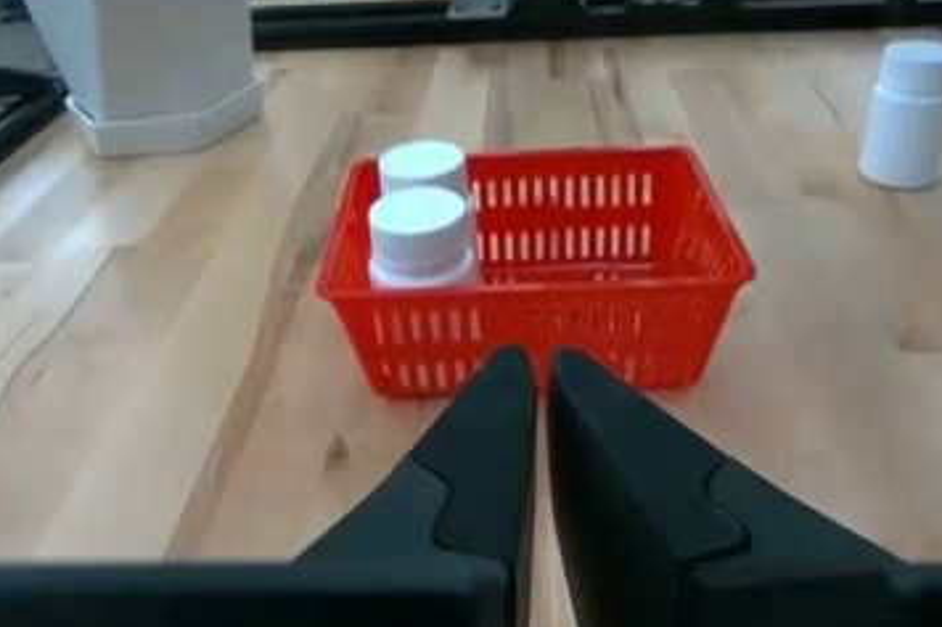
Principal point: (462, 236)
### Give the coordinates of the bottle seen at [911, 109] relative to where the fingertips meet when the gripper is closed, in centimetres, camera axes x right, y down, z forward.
[22.5, -8.6, 33.8]

